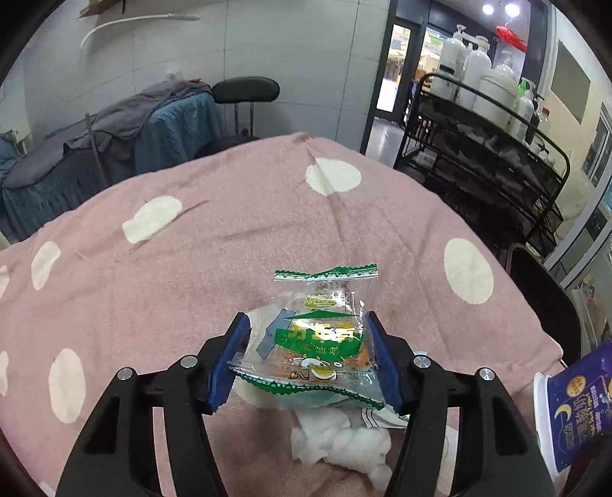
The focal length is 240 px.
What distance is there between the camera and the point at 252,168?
0.248m

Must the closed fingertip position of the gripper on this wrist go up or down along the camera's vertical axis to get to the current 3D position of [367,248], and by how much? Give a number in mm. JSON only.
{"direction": "up", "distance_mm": 41}

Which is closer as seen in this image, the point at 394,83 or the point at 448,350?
the point at 448,350

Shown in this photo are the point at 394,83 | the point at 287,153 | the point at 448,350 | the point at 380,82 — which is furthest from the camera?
the point at 394,83

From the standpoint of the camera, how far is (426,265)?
190 millimetres

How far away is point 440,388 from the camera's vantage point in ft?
0.184

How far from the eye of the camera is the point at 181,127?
2.105 feet

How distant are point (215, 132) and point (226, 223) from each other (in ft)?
3.114

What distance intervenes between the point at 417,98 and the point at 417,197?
46.3 cm

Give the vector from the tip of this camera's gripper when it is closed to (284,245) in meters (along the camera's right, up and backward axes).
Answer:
(-0.018, 0.044, -0.060)

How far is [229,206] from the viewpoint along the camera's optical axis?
21.3 centimetres

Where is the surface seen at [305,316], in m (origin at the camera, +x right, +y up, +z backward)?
(-0.001, -0.030, -0.115)

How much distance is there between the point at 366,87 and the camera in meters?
0.888

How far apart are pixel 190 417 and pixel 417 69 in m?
4.223

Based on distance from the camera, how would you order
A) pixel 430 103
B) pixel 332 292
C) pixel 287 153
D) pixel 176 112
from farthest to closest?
pixel 176 112 > pixel 430 103 > pixel 287 153 > pixel 332 292

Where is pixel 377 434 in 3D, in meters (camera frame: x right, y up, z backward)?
(0.046, -0.118, -0.117)

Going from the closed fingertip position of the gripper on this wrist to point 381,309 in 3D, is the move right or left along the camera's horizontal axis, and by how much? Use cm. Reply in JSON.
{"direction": "right", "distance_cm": 5.9}

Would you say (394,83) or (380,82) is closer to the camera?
(380,82)

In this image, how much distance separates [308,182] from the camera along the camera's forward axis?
0.236m

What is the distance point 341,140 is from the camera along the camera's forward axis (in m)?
1.119

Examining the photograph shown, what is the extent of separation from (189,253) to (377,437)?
19.9 centimetres

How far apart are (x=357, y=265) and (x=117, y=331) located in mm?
205

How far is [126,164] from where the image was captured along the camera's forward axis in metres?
0.518

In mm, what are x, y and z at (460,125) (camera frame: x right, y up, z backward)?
(414, 354, -459)

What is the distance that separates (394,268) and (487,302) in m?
0.103

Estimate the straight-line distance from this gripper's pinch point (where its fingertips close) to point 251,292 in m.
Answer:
0.054

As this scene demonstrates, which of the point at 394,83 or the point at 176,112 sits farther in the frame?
the point at 394,83
